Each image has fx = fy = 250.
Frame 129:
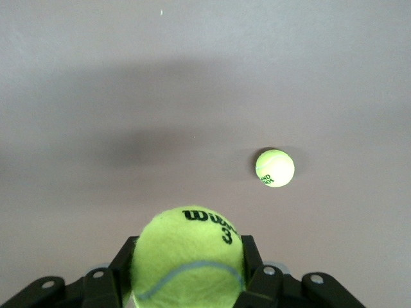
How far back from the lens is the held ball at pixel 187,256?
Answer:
Looks like 111 millimetres.
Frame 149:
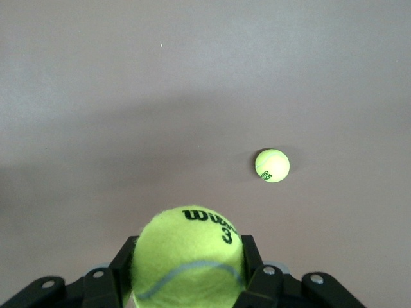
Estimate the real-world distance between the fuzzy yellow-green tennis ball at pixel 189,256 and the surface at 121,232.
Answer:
roughly 532 millimetres
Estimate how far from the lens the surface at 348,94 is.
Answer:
The camera is 494 millimetres from the surface at 348,94.
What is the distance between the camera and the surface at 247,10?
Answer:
Estimated at 449 millimetres.
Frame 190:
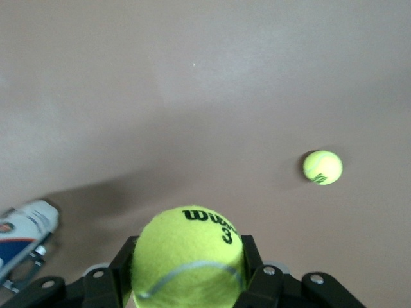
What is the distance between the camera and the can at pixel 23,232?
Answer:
Around 399 millimetres.
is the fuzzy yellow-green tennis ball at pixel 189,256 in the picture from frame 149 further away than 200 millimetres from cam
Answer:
nope
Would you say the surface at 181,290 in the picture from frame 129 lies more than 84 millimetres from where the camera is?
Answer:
yep
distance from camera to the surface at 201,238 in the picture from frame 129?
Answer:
That's 117 millimetres.
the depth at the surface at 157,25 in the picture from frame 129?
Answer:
Roughly 387 millimetres from the viewpoint.
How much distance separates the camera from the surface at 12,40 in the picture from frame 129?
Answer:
396 millimetres or so.
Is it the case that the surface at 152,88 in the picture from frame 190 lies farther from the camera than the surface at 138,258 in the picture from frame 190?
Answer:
yep
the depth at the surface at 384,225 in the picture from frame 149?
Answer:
The camera is 585 millimetres from the surface at 384,225 in the picture from frame 149.
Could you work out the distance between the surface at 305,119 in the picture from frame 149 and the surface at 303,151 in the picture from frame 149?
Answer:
roughly 69 millimetres
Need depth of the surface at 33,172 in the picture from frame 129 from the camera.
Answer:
It's 489 millimetres away.
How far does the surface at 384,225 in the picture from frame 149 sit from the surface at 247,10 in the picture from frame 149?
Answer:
Looks like 571 millimetres.
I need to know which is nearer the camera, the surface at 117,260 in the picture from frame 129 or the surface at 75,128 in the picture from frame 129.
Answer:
Closer: the surface at 117,260 in the picture from frame 129
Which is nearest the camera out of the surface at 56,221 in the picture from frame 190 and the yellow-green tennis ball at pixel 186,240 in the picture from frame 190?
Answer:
It looks like the yellow-green tennis ball at pixel 186,240 in the picture from frame 190 is nearer.
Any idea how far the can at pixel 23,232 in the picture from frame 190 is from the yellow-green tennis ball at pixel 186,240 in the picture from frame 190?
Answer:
Straight line: 414 millimetres.
